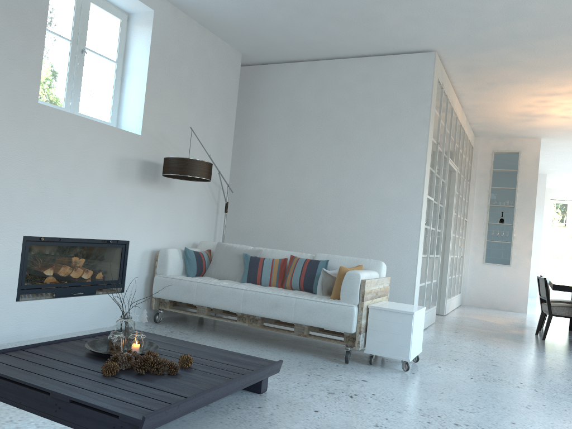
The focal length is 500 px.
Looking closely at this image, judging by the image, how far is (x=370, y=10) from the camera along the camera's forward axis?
4755 millimetres

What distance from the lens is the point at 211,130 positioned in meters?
5.80

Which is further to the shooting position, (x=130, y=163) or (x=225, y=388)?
(x=130, y=163)

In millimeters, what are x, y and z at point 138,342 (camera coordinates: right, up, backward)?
(-878, -725, -2944)

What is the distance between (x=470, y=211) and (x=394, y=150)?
4.50m

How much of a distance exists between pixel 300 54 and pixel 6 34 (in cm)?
343

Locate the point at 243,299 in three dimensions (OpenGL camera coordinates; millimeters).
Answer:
(-384, -704, -4451)

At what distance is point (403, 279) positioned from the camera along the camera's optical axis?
5.52 meters

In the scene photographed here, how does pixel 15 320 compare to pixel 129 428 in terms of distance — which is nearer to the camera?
pixel 129 428

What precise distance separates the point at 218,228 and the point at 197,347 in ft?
9.43

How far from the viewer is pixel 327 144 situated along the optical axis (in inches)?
238

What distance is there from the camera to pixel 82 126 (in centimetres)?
417

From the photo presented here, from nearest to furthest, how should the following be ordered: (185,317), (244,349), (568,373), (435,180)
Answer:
(244,349) → (568,373) → (185,317) → (435,180)

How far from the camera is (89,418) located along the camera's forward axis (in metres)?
2.16

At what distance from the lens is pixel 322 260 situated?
487cm

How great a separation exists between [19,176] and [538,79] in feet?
19.2

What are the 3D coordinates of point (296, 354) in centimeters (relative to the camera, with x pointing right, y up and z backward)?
(9, -114, -421)

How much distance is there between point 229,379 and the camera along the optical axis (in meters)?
2.68

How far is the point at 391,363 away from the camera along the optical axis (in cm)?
422

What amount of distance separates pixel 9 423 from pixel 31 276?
8.49ft

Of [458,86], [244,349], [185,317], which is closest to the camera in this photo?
[244,349]

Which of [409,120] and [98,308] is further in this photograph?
[409,120]

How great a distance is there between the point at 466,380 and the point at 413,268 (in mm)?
1725
